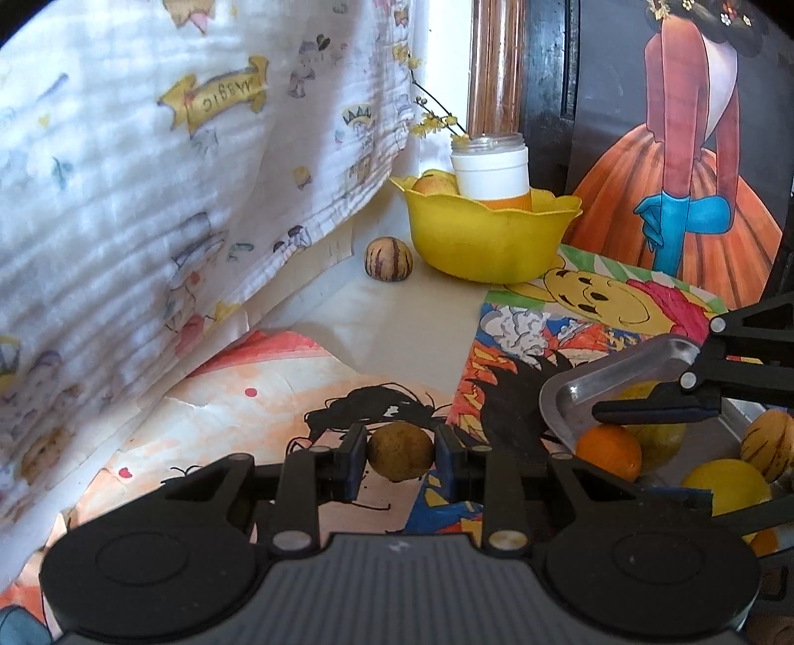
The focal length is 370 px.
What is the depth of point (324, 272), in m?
0.338
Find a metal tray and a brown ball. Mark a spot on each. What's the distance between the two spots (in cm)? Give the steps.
Metal tray: at (569, 395), depth ~ 23.5 cm
Brown ball: at (398, 449), depth ~ 14.3 cm
Gap in the image plane ~ 11.9 cm
Depth gap = 23.5 - 14.3 = 9.2 cm
Straight-line distance = sqrt(gap in the image plane**2 + depth gap**2) = sqrt(11.9**2 + 9.2**2) = 15.0 cm
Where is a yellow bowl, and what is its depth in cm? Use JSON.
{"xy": [467, 240], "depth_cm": 34.3}
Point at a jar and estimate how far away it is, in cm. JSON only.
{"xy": [492, 164], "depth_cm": 32.1}
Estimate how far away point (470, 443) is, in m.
0.206
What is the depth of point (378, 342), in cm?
29.5
